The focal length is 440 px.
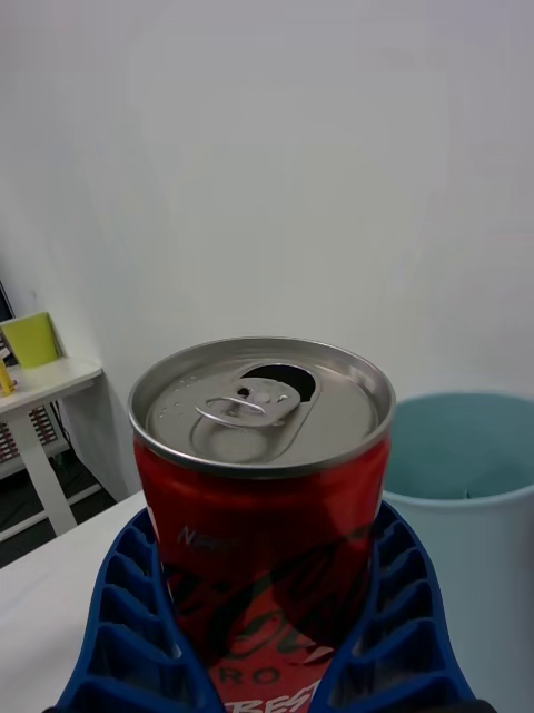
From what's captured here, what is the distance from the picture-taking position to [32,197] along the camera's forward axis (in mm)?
1340

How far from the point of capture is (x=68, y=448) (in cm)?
269.5

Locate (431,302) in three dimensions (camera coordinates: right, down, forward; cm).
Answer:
(15.3, -5.2, 39.6)

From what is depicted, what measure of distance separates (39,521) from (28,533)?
72 mm

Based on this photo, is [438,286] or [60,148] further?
[60,148]

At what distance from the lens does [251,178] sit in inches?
20.99

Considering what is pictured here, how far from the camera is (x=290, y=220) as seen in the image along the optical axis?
19.86 inches

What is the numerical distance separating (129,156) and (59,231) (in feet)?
1.999

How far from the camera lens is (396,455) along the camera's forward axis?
0.401 metres

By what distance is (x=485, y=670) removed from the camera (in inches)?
11.63

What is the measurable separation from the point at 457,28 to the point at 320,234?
20.9 centimetres

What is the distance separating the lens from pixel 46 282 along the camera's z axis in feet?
5.278

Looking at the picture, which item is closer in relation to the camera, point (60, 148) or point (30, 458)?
point (60, 148)

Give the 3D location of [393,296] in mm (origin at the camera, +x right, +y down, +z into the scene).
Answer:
(128, -62, 428)

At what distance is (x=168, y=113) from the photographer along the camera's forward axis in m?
0.626

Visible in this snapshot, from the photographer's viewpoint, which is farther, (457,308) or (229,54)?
(229,54)

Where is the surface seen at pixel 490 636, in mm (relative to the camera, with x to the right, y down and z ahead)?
(150, 182, 285)

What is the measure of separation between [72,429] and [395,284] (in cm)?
225.7

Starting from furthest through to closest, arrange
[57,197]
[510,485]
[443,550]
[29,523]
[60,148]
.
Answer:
1. [29,523]
2. [57,197]
3. [60,148]
4. [510,485]
5. [443,550]

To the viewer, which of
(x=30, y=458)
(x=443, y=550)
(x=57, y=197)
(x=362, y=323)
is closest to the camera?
(x=443, y=550)

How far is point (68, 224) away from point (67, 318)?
470 mm

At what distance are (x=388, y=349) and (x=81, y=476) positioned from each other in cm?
246.7

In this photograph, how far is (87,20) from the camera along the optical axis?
719mm
